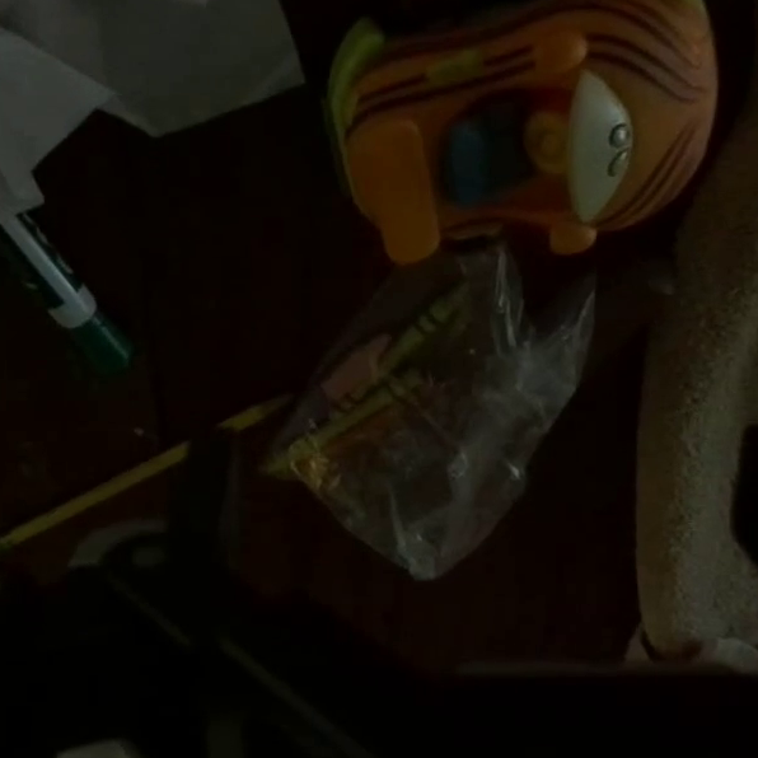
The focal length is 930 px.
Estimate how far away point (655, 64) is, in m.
0.264
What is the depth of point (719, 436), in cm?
40.7
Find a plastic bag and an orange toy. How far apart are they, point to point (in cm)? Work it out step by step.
Plastic bag: at (427, 410), depth ≈ 37.7 cm
Orange toy: at (523, 117), depth ≈ 27.6 cm
Difference across the image ≈ 9.6 cm
Depth difference = 37.7 - 27.6 = 10.1 cm
Total distance = √(difference across the image² + depth difference²) = √(9.6² + 10.1²) = 13.9 cm
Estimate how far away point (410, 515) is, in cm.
39.1
